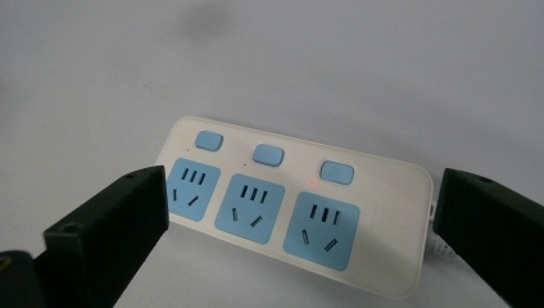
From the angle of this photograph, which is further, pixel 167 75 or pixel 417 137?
pixel 167 75

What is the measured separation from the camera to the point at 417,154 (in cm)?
17.7

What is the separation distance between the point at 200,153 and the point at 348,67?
0.128 m

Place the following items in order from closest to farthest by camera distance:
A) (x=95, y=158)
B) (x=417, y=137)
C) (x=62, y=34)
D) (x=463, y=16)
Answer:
(x=417, y=137), (x=463, y=16), (x=95, y=158), (x=62, y=34)

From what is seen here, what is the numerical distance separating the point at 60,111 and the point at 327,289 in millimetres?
283

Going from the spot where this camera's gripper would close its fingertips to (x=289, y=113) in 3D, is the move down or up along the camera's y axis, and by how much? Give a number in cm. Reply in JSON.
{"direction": "up", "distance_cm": 3.7}

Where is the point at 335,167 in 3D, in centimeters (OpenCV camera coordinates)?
(3.6, 0.8, 15.7)

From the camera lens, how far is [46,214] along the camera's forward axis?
0.223 metres

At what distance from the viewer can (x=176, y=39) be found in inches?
10.49

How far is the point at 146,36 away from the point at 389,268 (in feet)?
0.949

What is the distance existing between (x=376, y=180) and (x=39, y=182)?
0.888 feet

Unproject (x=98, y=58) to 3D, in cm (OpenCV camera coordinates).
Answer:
(-17.6, -9.7, 28.2)

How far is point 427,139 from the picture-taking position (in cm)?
17.9

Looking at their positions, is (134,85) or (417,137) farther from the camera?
(134,85)

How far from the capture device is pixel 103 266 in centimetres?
6.2

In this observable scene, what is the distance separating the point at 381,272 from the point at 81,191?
227 millimetres

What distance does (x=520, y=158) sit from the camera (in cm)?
16.2

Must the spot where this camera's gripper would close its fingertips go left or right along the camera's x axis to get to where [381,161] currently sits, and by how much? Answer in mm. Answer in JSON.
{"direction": "right", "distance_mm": 52}

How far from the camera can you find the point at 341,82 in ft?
0.685

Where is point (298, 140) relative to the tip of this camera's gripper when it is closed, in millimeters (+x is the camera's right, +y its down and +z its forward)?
(7, -15, 56)

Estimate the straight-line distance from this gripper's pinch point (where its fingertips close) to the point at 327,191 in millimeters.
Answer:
48

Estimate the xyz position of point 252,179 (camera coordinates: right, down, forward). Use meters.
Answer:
(-0.011, 0.015, 0.165)

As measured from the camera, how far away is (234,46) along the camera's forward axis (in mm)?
247

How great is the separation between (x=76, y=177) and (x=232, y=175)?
15.3cm

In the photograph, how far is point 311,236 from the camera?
0.146 m

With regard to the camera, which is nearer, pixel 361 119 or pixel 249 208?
pixel 249 208

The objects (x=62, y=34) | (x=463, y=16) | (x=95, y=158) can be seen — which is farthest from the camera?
(x=62, y=34)
